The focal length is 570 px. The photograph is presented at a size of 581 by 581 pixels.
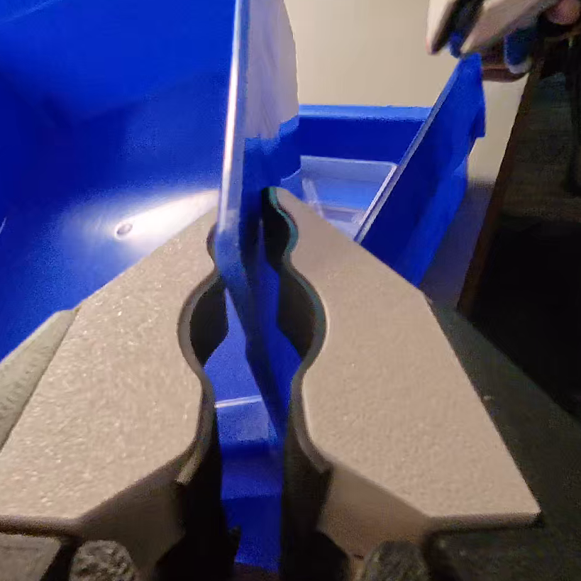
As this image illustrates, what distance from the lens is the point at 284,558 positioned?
192 mm

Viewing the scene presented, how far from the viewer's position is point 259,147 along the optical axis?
15.3cm

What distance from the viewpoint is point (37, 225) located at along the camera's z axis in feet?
1.004

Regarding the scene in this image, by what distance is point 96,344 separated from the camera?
86mm

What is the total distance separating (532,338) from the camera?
422 millimetres

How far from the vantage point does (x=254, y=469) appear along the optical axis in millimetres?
131

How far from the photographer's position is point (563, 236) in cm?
48.8

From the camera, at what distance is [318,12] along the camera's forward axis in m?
0.628
